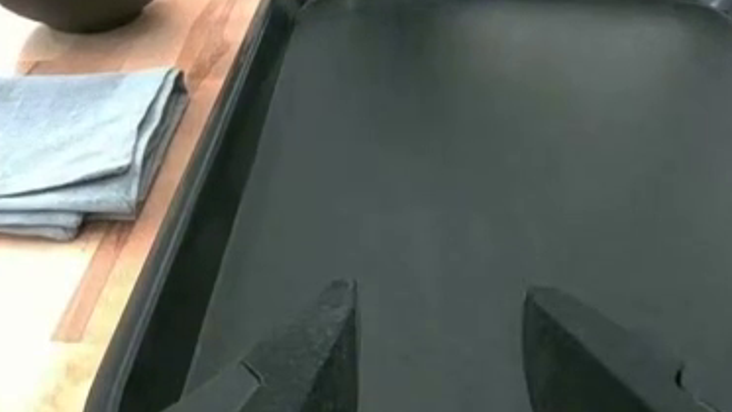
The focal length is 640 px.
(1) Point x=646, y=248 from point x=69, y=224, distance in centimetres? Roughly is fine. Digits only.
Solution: 29
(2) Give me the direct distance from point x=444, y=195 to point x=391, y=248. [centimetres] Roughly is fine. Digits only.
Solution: 5
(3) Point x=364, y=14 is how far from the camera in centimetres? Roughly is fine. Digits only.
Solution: 53
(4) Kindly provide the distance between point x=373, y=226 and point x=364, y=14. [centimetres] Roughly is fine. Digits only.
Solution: 26
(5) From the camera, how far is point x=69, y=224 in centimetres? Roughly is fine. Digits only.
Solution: 32
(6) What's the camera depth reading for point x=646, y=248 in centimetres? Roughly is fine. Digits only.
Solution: 32
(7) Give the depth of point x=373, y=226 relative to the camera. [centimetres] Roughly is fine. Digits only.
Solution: 33
